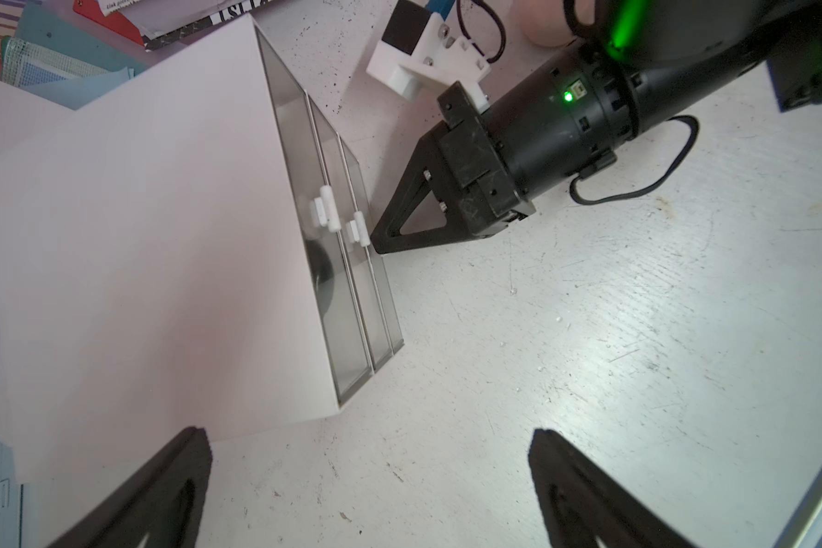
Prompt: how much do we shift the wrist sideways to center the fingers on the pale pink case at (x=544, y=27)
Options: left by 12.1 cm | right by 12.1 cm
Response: right by 12.1 cm

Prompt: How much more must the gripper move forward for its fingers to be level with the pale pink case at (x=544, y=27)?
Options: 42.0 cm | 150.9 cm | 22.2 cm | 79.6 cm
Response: 22.2 cm

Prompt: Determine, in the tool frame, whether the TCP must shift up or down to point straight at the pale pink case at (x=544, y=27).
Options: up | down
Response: up

